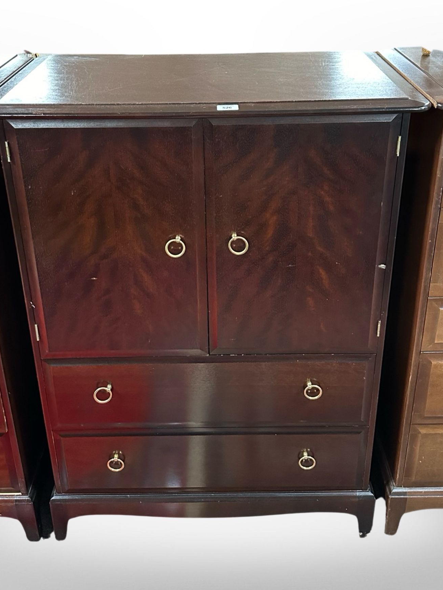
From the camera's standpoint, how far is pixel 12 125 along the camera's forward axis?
3.85 feet

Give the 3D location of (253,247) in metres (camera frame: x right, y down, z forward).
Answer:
(0.06, -0.09, 1.29)

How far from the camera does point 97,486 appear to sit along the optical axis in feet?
5.14

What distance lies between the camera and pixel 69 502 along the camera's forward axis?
1.57 meters

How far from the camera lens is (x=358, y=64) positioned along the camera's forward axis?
56.7 inches

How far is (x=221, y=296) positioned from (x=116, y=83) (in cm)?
48

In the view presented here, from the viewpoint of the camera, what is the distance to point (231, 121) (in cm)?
118

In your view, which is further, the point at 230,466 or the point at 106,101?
the point at 230,466

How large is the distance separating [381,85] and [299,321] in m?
0.50

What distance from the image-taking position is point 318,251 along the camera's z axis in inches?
51.2

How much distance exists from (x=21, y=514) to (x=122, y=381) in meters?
0.45

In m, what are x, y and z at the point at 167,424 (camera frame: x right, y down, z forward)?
(-0.12, 0.30, 1.49)

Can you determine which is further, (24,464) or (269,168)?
(24,464)

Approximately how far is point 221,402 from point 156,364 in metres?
0.17

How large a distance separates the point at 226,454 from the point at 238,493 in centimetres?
12

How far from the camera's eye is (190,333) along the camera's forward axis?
1383mm

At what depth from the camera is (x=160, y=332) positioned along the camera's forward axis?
1382 mm

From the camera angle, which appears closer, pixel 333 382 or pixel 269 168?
pixel 269 168

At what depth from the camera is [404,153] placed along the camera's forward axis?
1214mm

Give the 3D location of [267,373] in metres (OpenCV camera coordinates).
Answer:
(0.10, 0.17, 1.44)

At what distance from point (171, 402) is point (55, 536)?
0.47 meters
